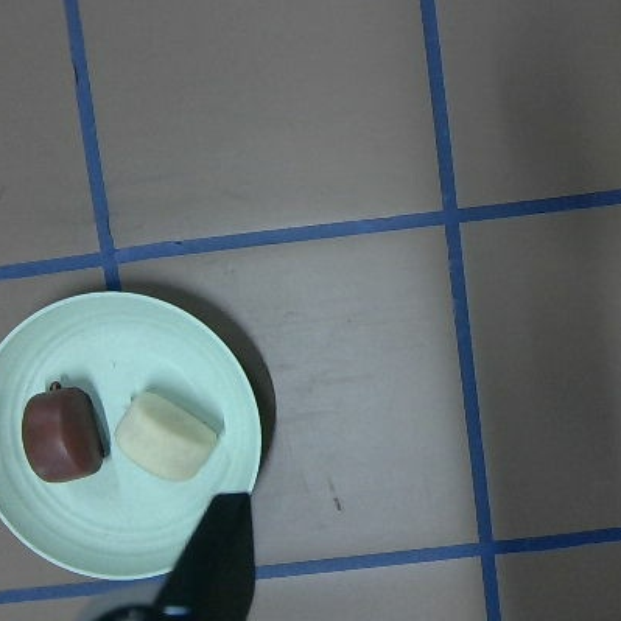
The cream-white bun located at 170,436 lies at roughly 19 in from the camera.
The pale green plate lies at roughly 20 in from the camera.
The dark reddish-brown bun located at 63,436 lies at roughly 19 in from the camera.
